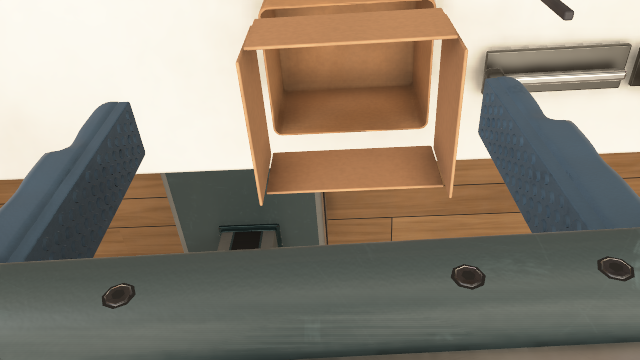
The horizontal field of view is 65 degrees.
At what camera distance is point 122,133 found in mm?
151

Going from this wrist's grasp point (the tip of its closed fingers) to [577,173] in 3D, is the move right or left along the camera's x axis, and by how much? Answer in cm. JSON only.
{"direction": "right", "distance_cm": 6.0}

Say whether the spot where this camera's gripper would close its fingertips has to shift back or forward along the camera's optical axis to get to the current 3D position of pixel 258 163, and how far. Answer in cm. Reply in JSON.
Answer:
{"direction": "forward", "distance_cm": 30.5}

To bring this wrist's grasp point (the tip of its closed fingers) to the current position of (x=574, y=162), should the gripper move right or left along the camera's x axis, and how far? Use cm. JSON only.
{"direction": "right", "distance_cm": 6.2}

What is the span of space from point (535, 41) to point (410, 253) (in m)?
0.653

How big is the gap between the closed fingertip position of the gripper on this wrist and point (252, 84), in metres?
0.304

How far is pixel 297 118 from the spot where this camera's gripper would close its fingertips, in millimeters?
461

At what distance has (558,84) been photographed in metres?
0.664

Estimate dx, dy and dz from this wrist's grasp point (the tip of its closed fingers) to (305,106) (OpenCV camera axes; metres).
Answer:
(-0.015, -0.074, 0.482)

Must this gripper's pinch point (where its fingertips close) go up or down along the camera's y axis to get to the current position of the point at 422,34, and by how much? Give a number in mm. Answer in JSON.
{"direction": "up", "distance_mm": 99}

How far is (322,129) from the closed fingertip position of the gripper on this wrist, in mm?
433

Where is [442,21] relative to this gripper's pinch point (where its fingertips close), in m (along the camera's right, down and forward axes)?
(0.110, -0.117, 0.271)

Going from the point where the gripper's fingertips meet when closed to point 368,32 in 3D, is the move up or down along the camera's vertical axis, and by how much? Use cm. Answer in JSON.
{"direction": "up", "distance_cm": 10.4}

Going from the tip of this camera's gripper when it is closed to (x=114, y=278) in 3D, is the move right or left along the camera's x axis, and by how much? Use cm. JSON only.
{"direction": "left", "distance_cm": 2.7}

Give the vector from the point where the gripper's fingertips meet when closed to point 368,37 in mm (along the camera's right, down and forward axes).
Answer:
(44, -97, 251)

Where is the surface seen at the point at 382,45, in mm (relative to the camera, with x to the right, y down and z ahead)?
(81, -174, 647)

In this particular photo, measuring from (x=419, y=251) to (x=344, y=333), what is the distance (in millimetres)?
19

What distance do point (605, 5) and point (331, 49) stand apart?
0.340 m

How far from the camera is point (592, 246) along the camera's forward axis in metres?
0.075

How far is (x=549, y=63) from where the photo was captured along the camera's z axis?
64.7cm
